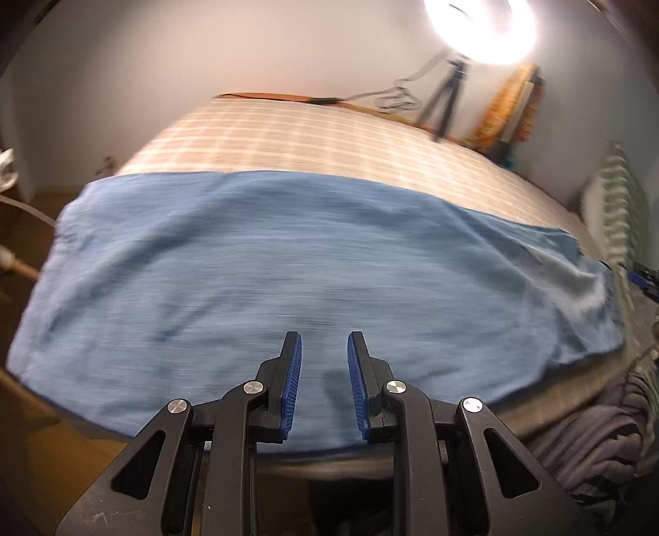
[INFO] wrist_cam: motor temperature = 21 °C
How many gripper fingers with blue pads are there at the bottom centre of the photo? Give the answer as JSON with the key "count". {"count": 2}
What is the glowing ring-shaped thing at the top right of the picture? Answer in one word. Light
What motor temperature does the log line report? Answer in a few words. 21 °C
Camera-to-point [130, 330] range? 4.8 inches, roughly.
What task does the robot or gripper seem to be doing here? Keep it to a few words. Folding or spreading out clothing
